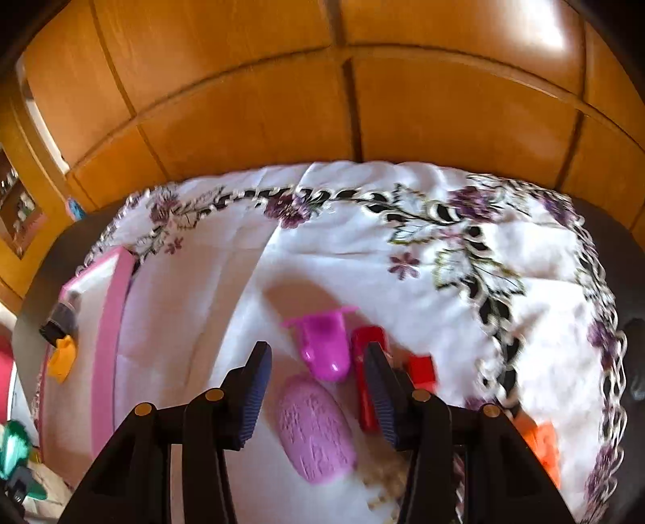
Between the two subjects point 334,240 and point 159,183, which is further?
point 159,183

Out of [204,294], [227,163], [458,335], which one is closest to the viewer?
[458,335]

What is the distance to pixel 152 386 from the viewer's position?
171 mm

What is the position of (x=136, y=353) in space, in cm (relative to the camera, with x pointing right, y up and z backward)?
(-18.2, -7.3, -19.3)

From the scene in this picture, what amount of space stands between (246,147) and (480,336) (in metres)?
0.413

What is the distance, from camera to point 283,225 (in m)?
0.254

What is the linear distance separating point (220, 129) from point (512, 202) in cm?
44.2

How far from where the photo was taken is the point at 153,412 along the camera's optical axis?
6.1cm

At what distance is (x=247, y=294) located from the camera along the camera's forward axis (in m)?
0.212

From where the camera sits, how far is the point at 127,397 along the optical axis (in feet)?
0.543

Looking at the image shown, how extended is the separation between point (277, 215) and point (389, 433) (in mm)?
242

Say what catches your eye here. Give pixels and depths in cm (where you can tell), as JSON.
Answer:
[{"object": "red plastic cylinder", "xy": [363, 392]}, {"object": "white embroidered cloth", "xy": [322, 241], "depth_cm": 23.4}]

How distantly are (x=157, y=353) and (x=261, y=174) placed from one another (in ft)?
0.884

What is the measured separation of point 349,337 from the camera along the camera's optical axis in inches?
7.06

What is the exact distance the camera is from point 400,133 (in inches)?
11.78

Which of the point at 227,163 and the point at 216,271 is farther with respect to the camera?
the point at 227,163

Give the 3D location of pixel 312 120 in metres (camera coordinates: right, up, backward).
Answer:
(-0.007, 0.235, -0.308)

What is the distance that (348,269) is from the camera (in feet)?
0.702
